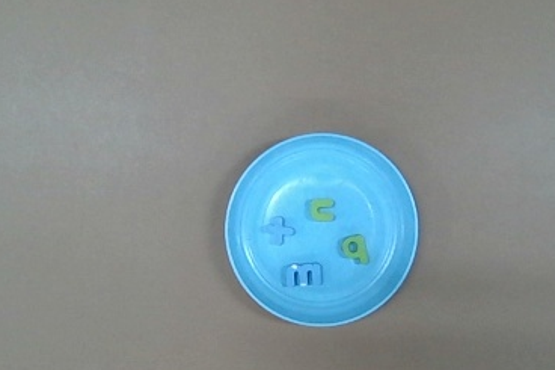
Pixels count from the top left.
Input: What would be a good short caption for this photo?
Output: Letter shapes on a blue plate
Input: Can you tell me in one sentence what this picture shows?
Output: A round blue plate holding four small blue and green pieces, shaped like letters and a plus sign, sits on a plain brown surface.
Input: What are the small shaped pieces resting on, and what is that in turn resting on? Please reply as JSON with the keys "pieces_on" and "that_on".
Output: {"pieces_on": "blue plate", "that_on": "brown surface"}
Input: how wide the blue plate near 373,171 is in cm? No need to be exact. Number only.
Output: 20
